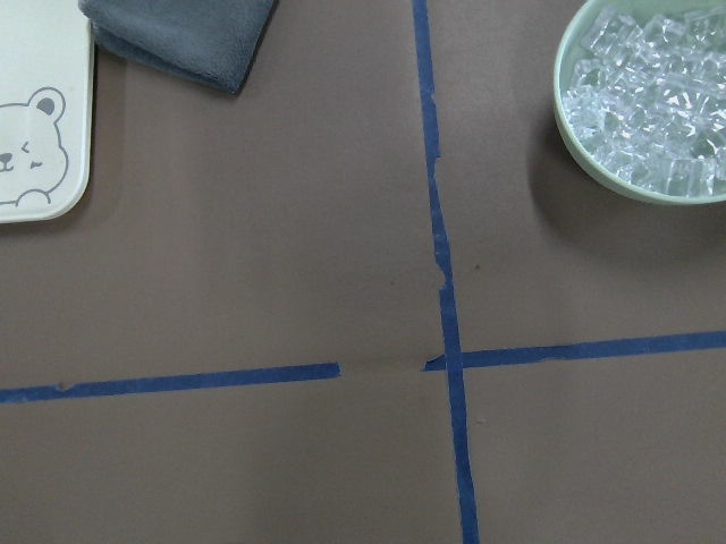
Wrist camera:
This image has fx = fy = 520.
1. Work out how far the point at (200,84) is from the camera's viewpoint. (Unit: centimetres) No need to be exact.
38 cm
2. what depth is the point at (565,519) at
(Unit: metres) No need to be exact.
0.31 m
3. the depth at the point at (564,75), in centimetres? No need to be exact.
29 cm
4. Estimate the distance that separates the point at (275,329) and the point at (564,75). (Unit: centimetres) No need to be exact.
23 cm
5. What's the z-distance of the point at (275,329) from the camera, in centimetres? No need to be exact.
35 cm
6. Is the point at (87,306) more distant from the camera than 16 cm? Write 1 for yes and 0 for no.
1
